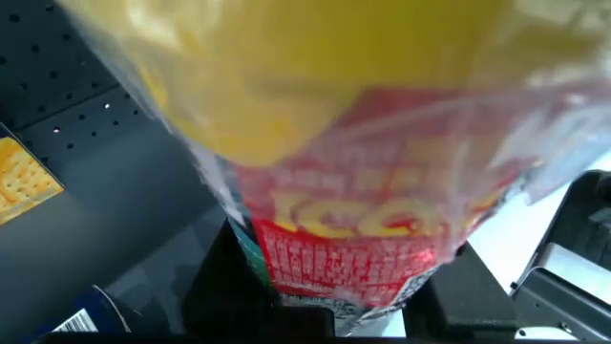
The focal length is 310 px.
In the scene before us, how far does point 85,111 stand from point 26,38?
3.09 inches

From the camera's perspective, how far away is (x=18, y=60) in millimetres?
251

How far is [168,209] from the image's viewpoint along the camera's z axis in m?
0.299

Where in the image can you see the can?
(353,248)

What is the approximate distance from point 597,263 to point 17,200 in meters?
0.663

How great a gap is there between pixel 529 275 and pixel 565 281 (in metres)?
0.038

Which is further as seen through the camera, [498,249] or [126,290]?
[498,249]

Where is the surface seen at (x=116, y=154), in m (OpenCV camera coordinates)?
(-0.203, -0.023, 0.335)

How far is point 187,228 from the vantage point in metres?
0.286

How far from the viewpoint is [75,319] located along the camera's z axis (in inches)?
5.69

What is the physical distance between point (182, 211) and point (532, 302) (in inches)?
17.65

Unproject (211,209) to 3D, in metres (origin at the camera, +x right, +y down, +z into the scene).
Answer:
(-0.090, 0.033, 0.300)

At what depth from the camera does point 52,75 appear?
0.277 m

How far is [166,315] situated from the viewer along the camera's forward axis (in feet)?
0.796

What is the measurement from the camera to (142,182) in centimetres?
31.6

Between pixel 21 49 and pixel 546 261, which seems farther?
pixel 546 261

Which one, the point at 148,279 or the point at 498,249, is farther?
the point at 498,249

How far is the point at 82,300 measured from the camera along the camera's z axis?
151 millimetres
